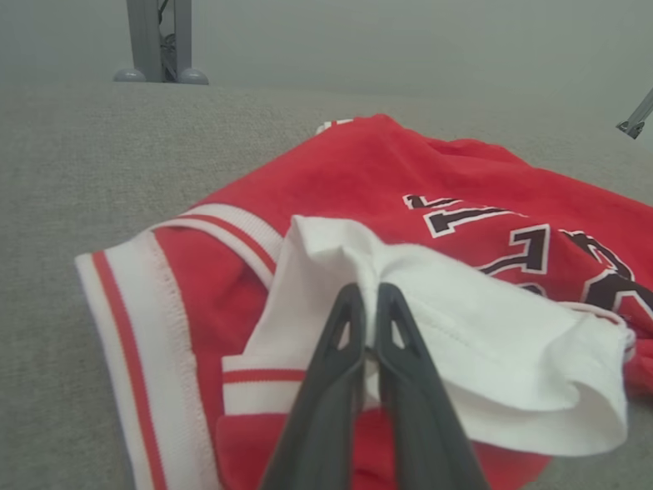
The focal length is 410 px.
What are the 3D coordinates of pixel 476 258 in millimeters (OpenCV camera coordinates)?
(66, 6, 176)

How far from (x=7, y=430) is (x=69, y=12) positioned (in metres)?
0.499

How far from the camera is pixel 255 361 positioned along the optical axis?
0.405 feet

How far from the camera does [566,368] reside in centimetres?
11.0

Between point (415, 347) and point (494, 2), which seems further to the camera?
point (494, 2)

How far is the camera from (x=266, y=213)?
14.5cm

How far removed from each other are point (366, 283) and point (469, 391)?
42 millimetres

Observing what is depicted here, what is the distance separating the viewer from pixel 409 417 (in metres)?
0.067

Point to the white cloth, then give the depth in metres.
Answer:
[511, 340], 0.118 metres

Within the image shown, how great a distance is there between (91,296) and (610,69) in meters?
0.976

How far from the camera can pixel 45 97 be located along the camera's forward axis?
0.259 metres

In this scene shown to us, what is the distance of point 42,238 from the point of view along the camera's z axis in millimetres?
175

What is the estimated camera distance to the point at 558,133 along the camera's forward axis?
16.11 inches

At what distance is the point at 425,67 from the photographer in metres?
0.663

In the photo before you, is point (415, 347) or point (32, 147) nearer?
point (415, 347)

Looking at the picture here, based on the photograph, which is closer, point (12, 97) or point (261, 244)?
point (261, 244)

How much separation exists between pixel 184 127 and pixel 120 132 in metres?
0.035

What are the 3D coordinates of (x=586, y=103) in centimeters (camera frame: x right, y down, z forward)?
(55.2, -30.3, 81.5)
